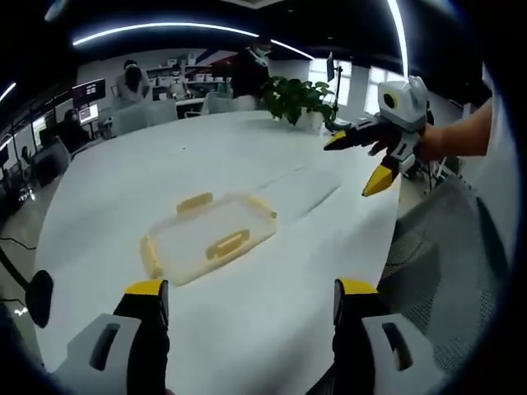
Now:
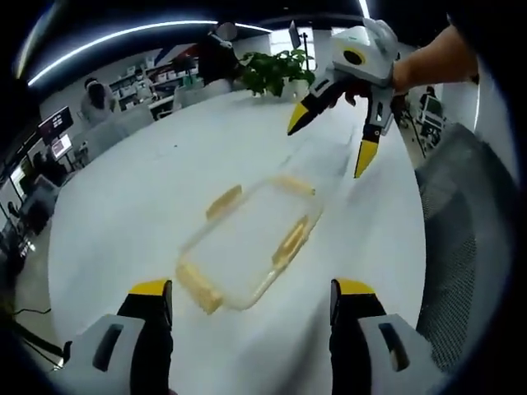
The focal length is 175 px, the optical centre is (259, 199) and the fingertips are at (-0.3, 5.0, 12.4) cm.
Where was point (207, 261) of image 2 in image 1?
[165, 242]
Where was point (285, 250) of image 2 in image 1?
[219, 250]
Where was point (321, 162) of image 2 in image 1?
[301, 193]
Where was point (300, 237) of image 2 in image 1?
[239, 246]
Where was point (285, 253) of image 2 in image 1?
[220, 252]
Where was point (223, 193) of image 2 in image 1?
[194, 196]
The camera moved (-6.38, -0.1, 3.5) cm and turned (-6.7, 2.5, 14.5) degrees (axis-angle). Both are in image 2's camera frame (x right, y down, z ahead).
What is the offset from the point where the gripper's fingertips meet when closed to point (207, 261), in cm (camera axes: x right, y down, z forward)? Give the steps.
Same point in image 1: (165, 242)
Lens distortion: too large to triangulate
Estimated depth ≈ 17.9 cm
Right of the camera ≈ -5.7 cm
Down from the camera ≈ 6.8 cm
Offset = (right, down, depth) − fingertips = (-5.7, 6.8, 17.9) − (-0.3, 5.0, 12.4) = (-5.4, 1.8, 5.5) cm
Between the fingers? no
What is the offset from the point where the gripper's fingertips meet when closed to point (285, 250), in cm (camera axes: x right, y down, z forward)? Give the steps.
Same point in image 1: (219, 250)
Lens distortion: small
Corrected for the turn = (219, 250) rotated by (6.7, -2.5, -14.5) degrees = (224, 238)
Disparity in x = 224 − 285 = -61 px
Pixels from centre = 224 − 259 = -35 px
Depth = (focal length × move right − pixels from centre × move ahead) ÷ disparity = (175 × (-6.38) − (-35) × 3.5) ÷ (-61) = (-1116.5 − (-122.5)) ÷ (-61) = -994 ÷ (-61) = 16.3 cm
Right of the camera = (x − centre x) × depth ÷ focal length = (285 − 259) × 16.3 ÷ 175 = 2.4 cm
Down from the camera = (y − centre y) × depth ÷ focal length = (250 − 199) × 16.3 ÷ 175 = 4.8 cm
Offset = (right, down, depth) − fingertips = (2.4, 4.8, 16.3) − (-0.3, 5.0, 12.4) = (2.7, -0.2, 3.9) cm
Between the fingers? no
